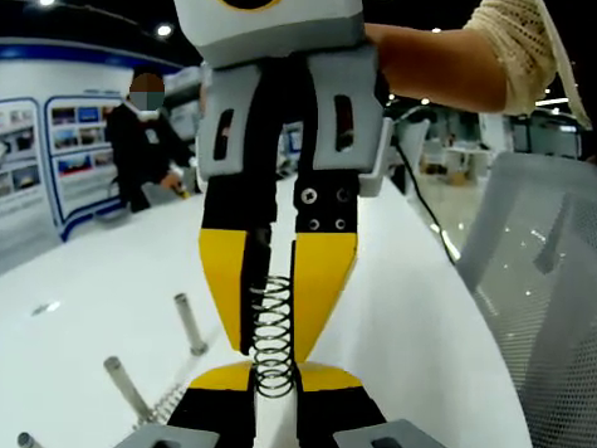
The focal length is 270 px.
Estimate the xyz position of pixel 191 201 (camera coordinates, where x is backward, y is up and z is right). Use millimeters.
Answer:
(-1120, 102, -473)

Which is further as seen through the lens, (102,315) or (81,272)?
(81,272)

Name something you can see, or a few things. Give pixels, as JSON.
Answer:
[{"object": "sleeve", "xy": [522, 16]}, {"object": "chair", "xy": [566, 345]}, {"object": "spring", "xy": [275, 331]}]

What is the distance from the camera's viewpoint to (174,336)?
0.227 metres

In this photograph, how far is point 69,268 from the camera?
0.445m

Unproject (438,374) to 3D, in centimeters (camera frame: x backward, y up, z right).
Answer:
(-15.2, -10.6, 10.5)

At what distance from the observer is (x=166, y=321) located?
9.95 inches

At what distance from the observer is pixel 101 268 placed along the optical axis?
43.1 cm

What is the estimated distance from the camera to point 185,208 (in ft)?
3.281

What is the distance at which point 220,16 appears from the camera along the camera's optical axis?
77 mm

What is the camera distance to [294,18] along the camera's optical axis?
0.080 meters

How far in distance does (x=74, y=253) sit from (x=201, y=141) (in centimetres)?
76.7

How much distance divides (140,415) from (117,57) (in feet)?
10.079

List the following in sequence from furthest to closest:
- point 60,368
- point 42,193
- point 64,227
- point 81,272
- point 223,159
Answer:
point 64,227, point 42,193, point 81,272, point 60,368, point 223,159

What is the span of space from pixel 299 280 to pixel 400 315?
0.616 feet

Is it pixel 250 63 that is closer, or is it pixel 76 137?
pixel 250 63

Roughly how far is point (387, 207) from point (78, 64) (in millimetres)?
2683

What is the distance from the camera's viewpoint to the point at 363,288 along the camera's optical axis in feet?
0.945
